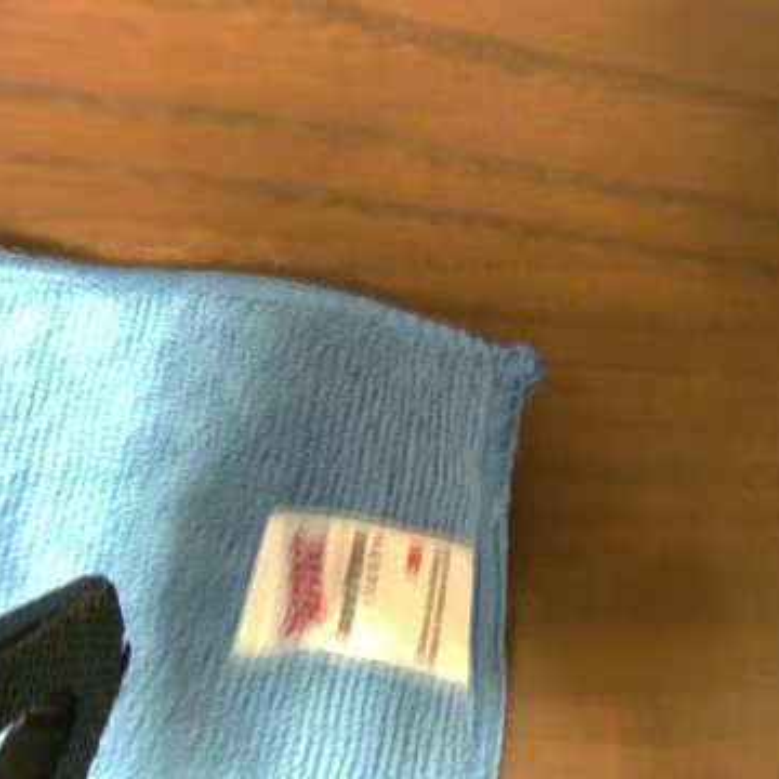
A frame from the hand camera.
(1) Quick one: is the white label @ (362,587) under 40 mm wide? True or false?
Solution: true
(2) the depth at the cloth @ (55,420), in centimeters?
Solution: approximately 11.4 cm
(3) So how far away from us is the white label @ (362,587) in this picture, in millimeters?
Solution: approximately 112 mm
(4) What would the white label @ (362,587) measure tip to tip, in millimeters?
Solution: approximately 35 mm
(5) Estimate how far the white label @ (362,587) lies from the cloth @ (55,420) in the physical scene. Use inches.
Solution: approximately 2.2 in
